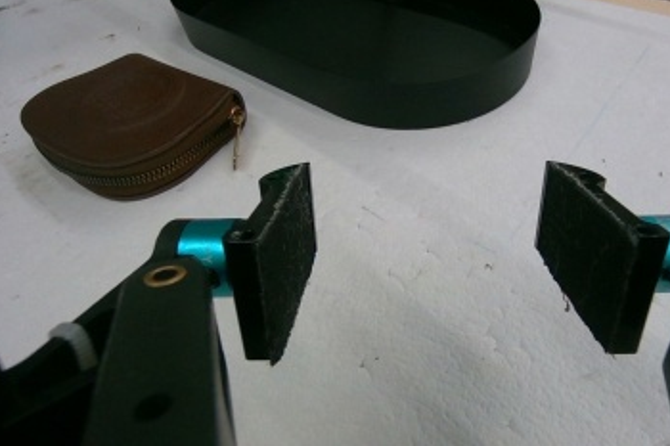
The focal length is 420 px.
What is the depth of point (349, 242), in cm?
18.4
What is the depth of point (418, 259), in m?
0.175
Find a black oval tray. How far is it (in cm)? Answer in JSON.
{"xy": [406, 58], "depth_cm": 28.3}
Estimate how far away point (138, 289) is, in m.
0.066
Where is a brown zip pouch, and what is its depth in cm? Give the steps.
Pixel: (131, 123)
Endpoints: (51, 160), (232, 88)
Apparent size = sqrt((232 - 51)^2 + (160 - 88)^2) = 195 px
Real size: about 9.5 cm
Distance from the camera = focal length * real size / apparent size = 420 * 9.5 / 195 = 20.5 cm
